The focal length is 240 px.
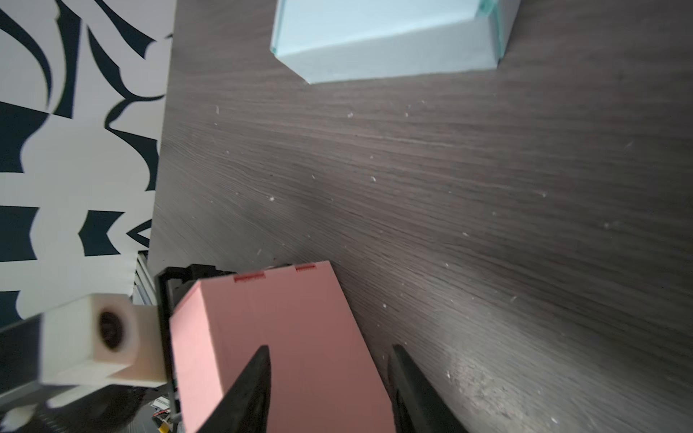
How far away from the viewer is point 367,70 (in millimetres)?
169

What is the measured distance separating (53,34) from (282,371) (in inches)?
25.63

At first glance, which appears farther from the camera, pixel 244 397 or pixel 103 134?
pixel 103 134

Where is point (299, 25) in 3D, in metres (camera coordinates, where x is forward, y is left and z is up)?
(0.169, 0.022, 0.126)

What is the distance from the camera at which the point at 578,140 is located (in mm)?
108

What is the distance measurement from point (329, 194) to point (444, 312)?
11.5cm

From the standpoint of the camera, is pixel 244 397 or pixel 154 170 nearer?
pixel 244 397

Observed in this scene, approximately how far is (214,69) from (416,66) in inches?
12.49

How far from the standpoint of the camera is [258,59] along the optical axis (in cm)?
27.5

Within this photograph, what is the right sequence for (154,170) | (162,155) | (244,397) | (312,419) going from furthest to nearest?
(154,170) → (162,155) → (312,419) → (244,397)

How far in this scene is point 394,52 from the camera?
0.460ft

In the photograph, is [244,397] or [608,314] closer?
[244,397]

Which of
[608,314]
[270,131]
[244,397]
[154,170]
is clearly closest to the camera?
[244,397]

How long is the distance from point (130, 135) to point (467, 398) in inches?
27.32

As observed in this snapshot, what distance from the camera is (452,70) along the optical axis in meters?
0.14

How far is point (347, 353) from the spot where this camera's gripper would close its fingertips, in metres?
0.07

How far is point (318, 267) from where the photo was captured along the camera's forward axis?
18.7 cm

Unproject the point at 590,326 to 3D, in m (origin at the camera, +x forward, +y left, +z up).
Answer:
(0.104, -0.112, -0.043)

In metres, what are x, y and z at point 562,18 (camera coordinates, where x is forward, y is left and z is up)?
(0.113, -0.108, 0.087)

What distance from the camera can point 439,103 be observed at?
0.15 m

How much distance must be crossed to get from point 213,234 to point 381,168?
0.869 ft

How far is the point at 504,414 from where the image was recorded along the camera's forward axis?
0.12 m

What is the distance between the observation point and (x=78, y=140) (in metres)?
0.47

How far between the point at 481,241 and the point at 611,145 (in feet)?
0.20

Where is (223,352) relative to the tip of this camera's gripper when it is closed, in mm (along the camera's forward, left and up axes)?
(24, 51, -11)

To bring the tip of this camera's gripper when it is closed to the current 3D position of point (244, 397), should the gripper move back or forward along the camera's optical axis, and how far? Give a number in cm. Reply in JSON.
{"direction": "back", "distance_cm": 2.6}

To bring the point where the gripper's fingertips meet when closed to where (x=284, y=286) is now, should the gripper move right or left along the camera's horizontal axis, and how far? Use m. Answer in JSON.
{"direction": "left", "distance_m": 0.029}
